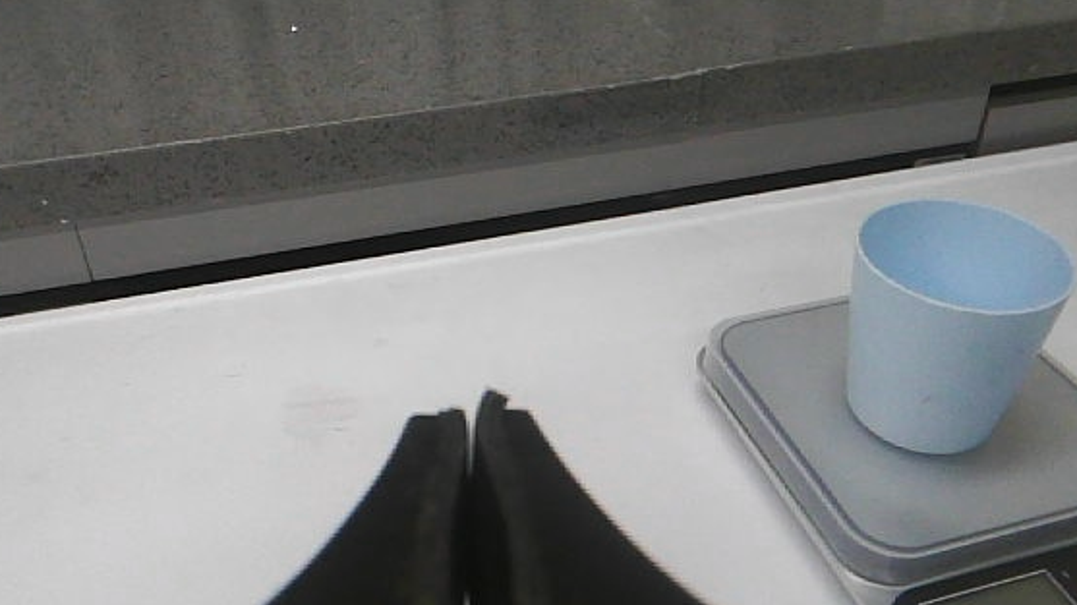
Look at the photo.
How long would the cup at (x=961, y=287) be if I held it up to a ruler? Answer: around 10 centimetres
